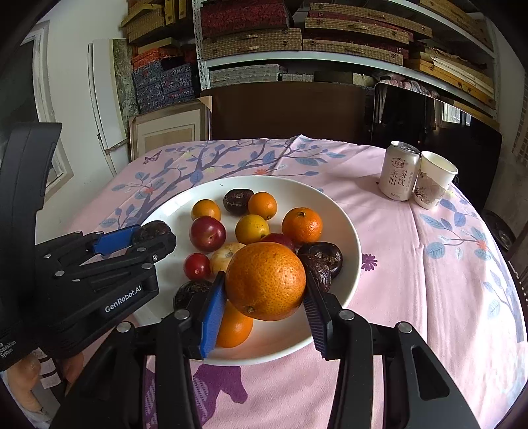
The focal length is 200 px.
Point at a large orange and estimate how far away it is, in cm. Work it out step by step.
Pixel: (264, 274)
Edges: (225, 281), (305, 281)
Span in pixels = 305 - 225 = 80 px
Physical span ≈ 4.2 cm
Depth = focal length * physical span / span in pixels = 200 * 4.2 / 80 = 10.5 cm
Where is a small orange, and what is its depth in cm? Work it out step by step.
Pixel: (263, 204)
Edges: (249, 199), (276, 210)
Span in pixels = sqrt((276 - 249)^2 + (210 - 199)^2) = 29 px
Physical span ≈ 3.6 cm
Depth = focal length * physical span / span in pixels = 200 * 3.6 / 29 = 24.8 cm
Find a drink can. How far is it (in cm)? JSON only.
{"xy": [400, 169], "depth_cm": 25.7}
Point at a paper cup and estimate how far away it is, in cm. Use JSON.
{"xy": [426, 195], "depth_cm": 25.6}
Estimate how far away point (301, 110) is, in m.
0.91
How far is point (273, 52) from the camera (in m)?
0.75
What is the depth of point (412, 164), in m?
0.24
